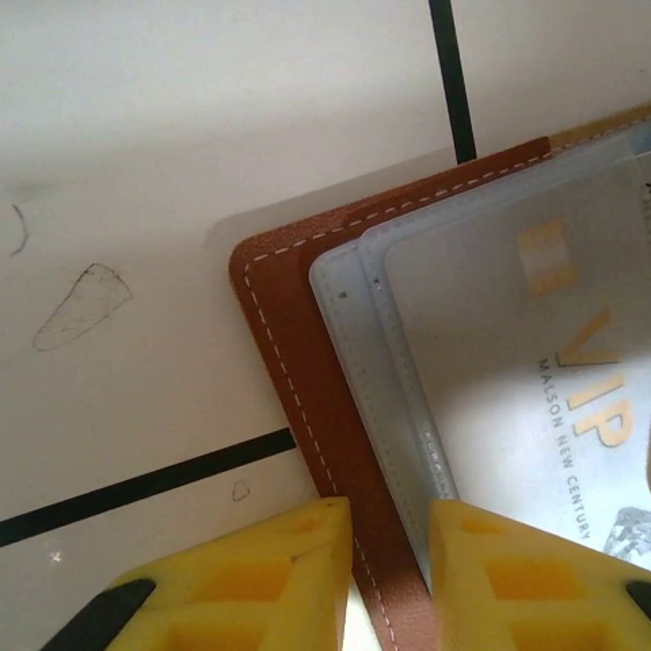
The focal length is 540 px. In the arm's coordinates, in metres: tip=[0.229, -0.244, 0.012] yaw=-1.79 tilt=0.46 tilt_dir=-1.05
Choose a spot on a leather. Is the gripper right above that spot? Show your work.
Leather: at (270, 263)
Where the gripper would land: (389, 524)
Gap right in the picture ≈ -0.018 m
Gap up in the picture ≈ 0.045 m
Picture right, in the arm's axes = (cos(yaw), sin(yaw)) = (cos(-1.79), sin(-1.79)) = (-0.217, -0.976)
Picture up, in the arm's axes = (-sin(yaw), cos(yaw)) = (0.976, -0.217)
Move = gap right × picture right + gap up × picture up = -0.018 × (-0.217, -0.976) + 0.045 × (0.976, -0.217) = (0.048, 0.008) m
Goal = tip + move = (0.229, -0.244) + (0.048, 0.008) = (0.277, -0.236) m
Distance to move = √(0.048² + 0.008²) = 0.049 m
Lined up (within 0.02 m)? 0.049 ≥ 0.02, so no
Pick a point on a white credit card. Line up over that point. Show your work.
White credit card: at (548, 315)
Where the gripper would land: (389, 524)
Gap right in the picture ≈ 0.027 m
Gap up in the picture ≈ 0.036 m
Picture right, in the arm's axes = (cos(yaw), sin(yaw)) = (cos(-1.79), sin(-1.79)) = (-0.217, -0.976)
Picture up, in the arm's axes = (-sin(yaw), cos(yaw)) = (0.976, -0.217)
Move = gap right × picture right + gap up × picture up = 0.027 × (-0.217, -0.976) + 0.036 × (0.976, -0.217) = (0.029, -0.034) m
Goal = tip + move = (0.229, -0.244) + (0.029, -0.034) = (0.258, -0.278) m
Distance to move = √(0.029² + (-0.034)²) = 0.045 m
Lined up to begin with (within 0.02 m)? 0.045 ≥ 0.02, so no
